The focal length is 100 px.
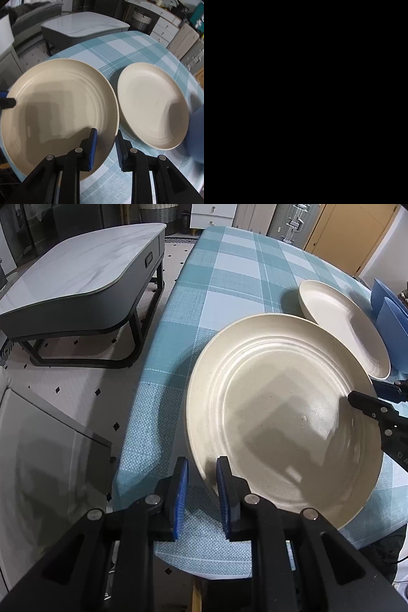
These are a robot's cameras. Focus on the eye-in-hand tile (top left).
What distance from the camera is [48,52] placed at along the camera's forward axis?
76.0 centimetres

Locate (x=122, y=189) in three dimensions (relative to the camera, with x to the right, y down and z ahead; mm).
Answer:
(36, 155, 116)

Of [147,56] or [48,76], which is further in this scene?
[147,56]

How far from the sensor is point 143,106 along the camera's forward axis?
0.617ft

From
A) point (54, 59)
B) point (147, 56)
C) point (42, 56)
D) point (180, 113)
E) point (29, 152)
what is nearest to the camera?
point (29, 152)

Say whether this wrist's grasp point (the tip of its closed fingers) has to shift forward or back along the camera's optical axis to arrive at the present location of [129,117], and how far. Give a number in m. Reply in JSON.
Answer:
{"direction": "forward", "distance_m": 0.042}

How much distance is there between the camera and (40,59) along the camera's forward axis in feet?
2.49

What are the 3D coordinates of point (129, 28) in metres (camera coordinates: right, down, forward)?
(0.476, -1.337, 1.330)

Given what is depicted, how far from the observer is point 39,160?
10.3cm

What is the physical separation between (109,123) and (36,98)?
135mm

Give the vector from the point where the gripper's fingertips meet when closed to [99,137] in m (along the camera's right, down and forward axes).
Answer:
(-0.010, 0.005, 0.004)

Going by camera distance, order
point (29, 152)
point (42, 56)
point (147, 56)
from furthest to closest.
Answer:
point (42, 56) → point (147, 56) → point (29, 152)

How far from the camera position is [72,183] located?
0.131ft

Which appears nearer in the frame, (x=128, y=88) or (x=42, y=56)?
(x=128, y=88)

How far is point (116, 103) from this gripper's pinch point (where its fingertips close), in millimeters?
46

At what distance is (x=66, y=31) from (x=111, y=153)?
65.1cm

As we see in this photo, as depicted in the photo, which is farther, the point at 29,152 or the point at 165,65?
the point at 165,65

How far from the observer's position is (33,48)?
0.83 meters

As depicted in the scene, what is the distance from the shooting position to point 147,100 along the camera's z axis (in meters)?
0.20

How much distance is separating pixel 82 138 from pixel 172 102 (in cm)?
23.2

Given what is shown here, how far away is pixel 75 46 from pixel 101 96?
196mm

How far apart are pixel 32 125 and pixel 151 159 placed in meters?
0.17

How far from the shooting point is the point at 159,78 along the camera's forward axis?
0.752 ft

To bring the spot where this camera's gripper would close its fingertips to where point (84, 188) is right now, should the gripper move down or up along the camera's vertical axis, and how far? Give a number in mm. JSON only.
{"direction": "down", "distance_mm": 98}

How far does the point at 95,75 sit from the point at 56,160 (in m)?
0.14

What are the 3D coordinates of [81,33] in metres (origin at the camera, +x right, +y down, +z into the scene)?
(-0.118, -0.389, 0.435)

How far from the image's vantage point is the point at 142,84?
0.21 m
